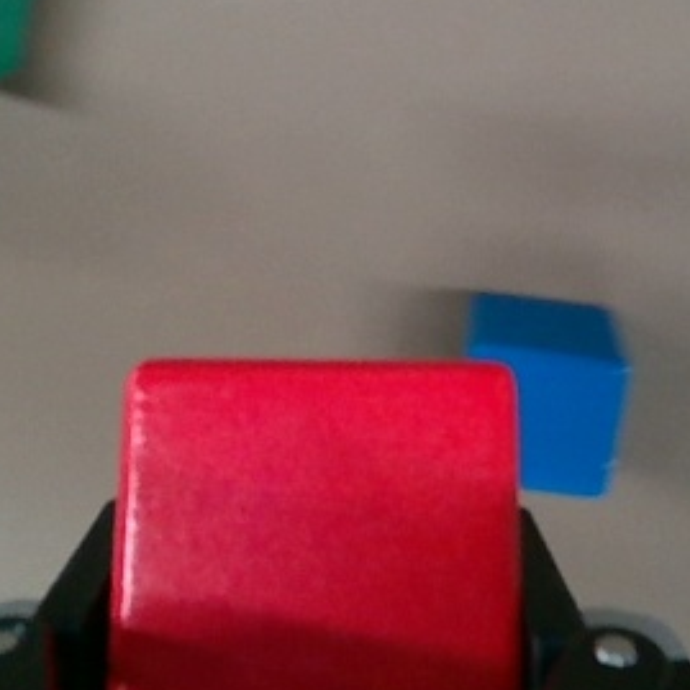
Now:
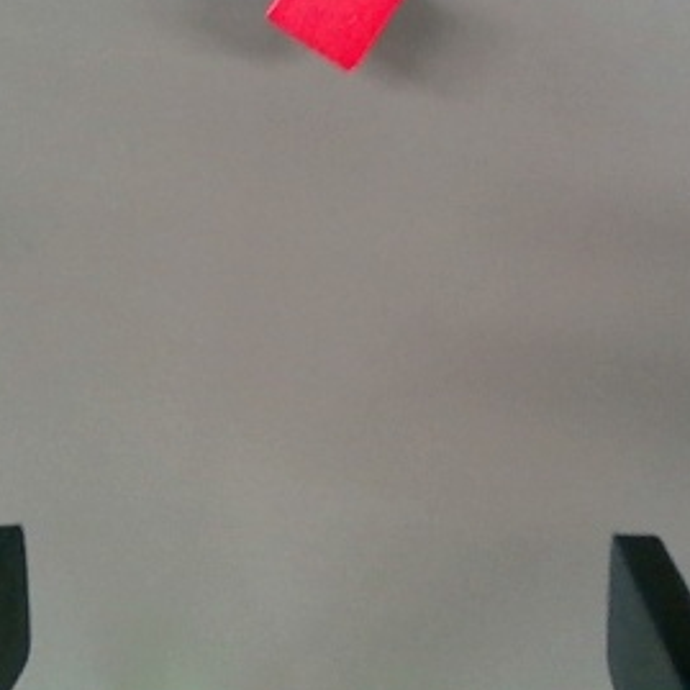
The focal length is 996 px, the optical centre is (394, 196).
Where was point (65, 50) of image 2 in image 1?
[105, 412]
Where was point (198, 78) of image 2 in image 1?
hidden
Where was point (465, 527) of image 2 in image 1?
out of view
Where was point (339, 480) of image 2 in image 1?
out of view
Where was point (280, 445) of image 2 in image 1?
out of view
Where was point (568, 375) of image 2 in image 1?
out of view
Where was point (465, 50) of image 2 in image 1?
out of view
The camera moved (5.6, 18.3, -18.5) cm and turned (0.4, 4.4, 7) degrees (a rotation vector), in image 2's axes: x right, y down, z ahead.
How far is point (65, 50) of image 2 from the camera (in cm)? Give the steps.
In image 1: (105, 412)
Lens distortion: small
With the camera's turn undone = (105, 412) rotated by (-0.4, -4.4, -7) degrees = (50, 464)
Parallax in y = 464 - 50 = 414 px
Pixels from centre = 464 - 196 = 268 px
Depth = (focal length * move down - pixels from centre * move ahead) / parallax = (996 * 18.3 - 268 * (-18.5)) / 414 = (18226.8 - (-4958)) / 414 = 23184.8 / 414 = 56.0 cm
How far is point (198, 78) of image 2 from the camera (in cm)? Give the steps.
In image 1: hidden, so can't triangulate
Estimated depth: about 56.2 cm
